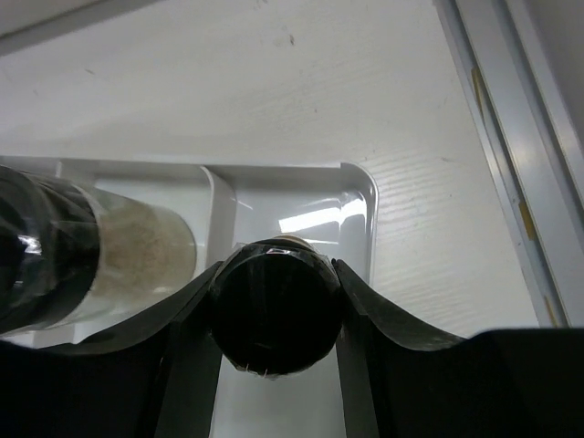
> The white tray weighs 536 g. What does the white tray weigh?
536 g
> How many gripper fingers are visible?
Two gripper fingers are visible.
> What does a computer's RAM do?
RAM temporarily stores the data and programs a computer is currently using.
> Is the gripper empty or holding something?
The gripper is holding a dark-topped object between its fingers.
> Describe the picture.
A black gripper holds a dark-topped container over a white divided tray, with another dark-capped container lying on the left, on a pale surface.
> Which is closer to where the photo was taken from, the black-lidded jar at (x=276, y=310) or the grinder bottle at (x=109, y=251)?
The closer one is the black-lidded jar.
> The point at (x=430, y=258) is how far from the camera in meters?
Maybe 0.207 m.
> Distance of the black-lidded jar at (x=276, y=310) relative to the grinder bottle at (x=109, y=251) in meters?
The distance is about 0.077 m.
